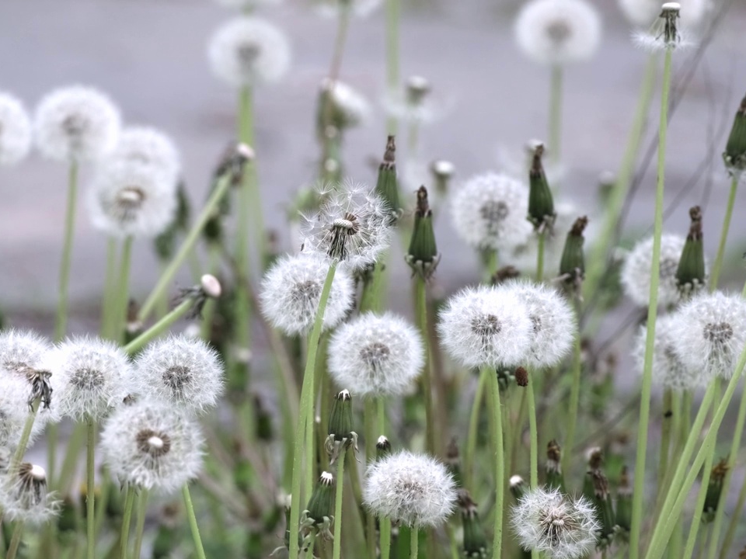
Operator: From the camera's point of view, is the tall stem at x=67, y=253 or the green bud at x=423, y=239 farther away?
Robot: The tall stem, by depth.
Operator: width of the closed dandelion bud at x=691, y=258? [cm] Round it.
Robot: I'd say 1 cm.
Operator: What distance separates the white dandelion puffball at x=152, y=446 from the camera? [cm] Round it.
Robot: That's 63 cm.
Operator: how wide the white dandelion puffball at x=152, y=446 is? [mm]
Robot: Looks like 40 mm.
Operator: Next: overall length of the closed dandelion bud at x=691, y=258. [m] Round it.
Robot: About 0.04 m, I think.
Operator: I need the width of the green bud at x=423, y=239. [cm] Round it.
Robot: Maybe 1 cm.
